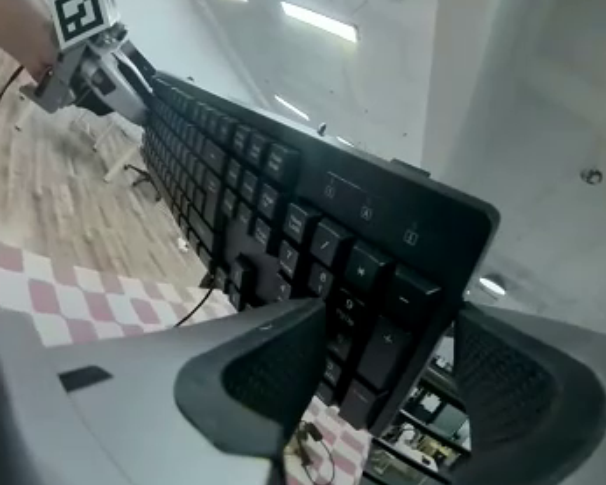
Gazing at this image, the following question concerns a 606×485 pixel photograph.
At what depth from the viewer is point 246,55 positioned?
5896 mm

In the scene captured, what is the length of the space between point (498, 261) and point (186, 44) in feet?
27.919

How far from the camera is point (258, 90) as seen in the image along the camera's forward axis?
6.810 meters

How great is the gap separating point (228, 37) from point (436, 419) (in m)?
10.548

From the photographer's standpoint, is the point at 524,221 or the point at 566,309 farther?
the point at 566,309

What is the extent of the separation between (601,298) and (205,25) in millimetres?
10227

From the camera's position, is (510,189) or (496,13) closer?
(496,13)

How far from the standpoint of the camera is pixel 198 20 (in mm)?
4615

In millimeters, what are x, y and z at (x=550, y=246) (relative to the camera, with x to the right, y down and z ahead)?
(4044, 311, 3235)

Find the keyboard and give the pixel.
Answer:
(275, 203)

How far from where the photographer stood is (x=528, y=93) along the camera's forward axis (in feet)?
5.576

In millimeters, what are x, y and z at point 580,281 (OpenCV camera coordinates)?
(4984, 1110, 3305)

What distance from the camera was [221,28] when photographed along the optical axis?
5045 mm

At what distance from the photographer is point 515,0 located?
624 mm

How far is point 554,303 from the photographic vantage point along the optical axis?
15.108 ft

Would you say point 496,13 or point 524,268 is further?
point 524,268

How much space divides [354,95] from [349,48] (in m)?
1.178

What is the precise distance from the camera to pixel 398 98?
3815 millimetres
